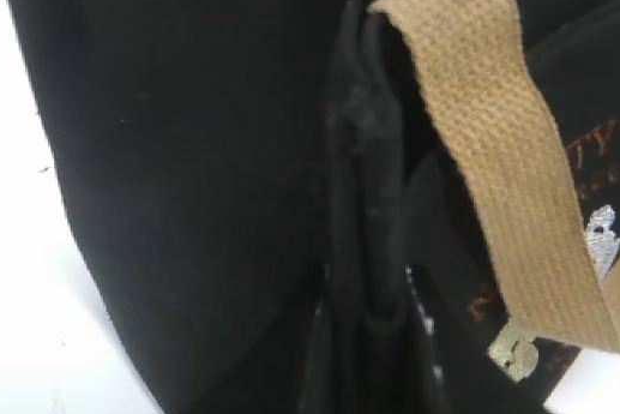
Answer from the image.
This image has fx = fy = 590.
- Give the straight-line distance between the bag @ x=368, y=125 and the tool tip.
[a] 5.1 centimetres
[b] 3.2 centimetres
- a
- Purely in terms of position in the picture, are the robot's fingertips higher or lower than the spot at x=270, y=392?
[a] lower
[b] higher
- b
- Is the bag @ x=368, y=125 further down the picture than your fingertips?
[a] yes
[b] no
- b
